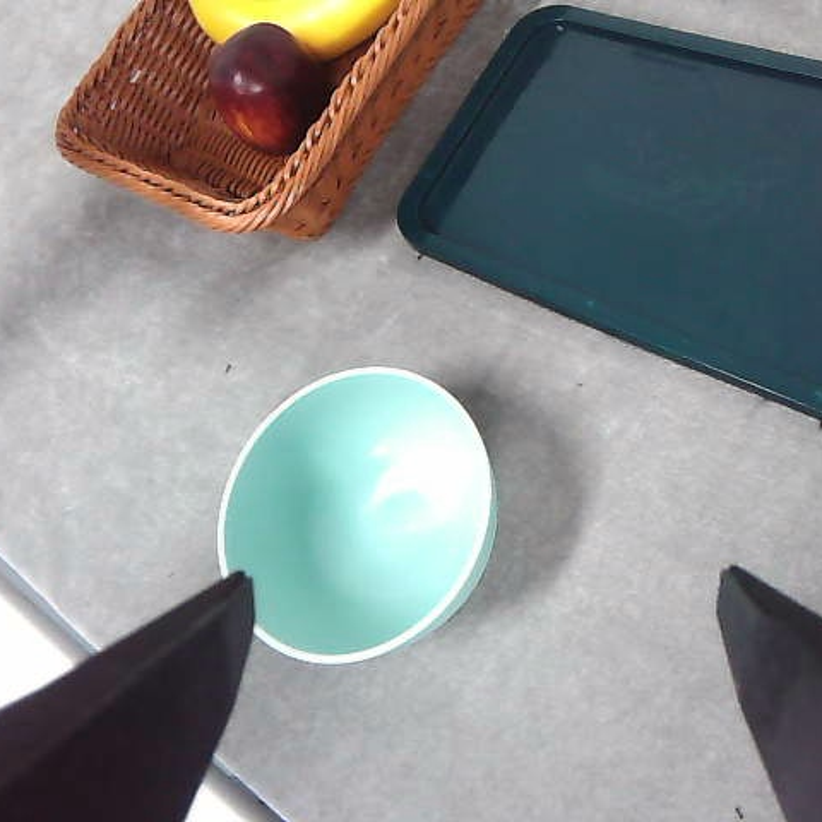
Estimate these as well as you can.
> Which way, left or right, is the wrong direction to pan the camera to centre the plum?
right
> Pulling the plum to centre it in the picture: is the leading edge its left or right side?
right
